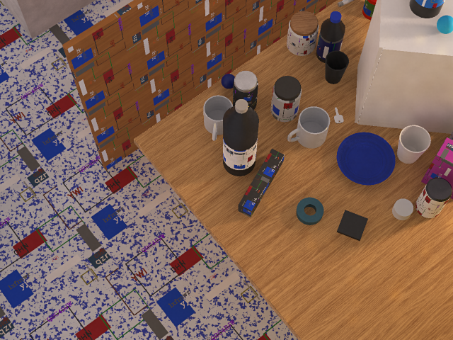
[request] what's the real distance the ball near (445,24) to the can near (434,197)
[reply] My estimate is 1.4 ft.
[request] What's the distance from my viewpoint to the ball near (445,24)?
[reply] Maybe 5.8 ft.
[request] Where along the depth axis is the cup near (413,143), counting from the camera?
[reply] Approximately 6.9 ft.
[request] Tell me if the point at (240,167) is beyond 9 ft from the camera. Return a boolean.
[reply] False
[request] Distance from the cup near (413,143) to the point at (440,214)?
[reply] It's about 0.7 ft.
